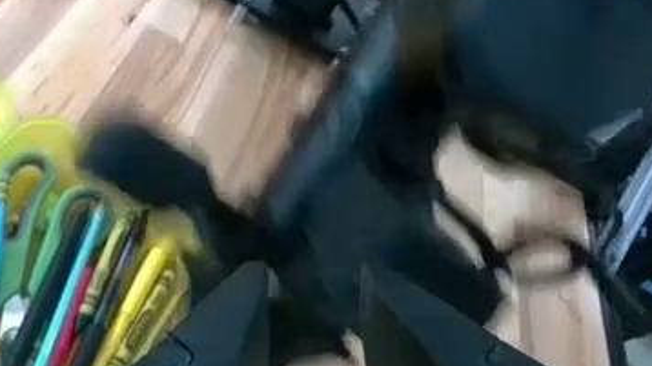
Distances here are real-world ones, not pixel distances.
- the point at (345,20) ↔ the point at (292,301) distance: 430mm
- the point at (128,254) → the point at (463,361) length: 317mm
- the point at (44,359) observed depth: 294mm
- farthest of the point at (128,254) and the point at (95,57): the point at (95,57)
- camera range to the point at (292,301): 217mm
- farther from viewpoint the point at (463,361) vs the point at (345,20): the point at (345,20)
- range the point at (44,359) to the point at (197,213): 167mm
